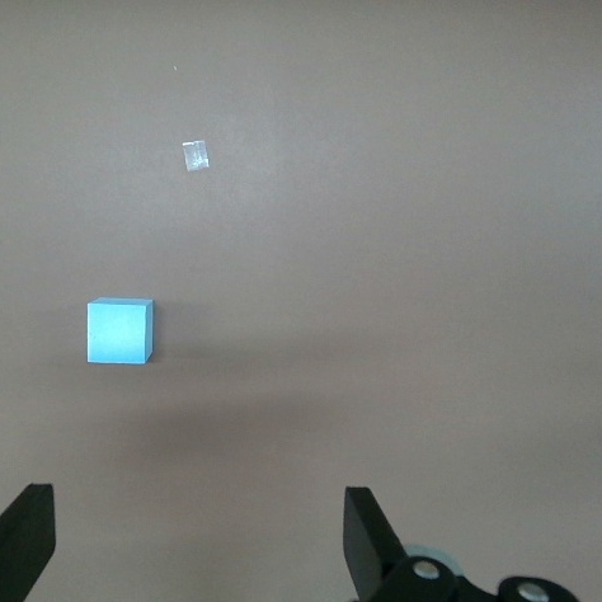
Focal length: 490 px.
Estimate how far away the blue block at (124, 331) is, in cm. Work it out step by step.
Real size: about 6.6 cm
Endpoints: (86, 331), (153, 331)
Size in the image = 153 - 86 = 67 px
Distance = focal length * real size / size in the image = 490 * 6.6 / 67 = 48.3 cm
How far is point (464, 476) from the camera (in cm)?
59.7
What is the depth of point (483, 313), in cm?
56.7
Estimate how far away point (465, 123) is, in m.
0.532
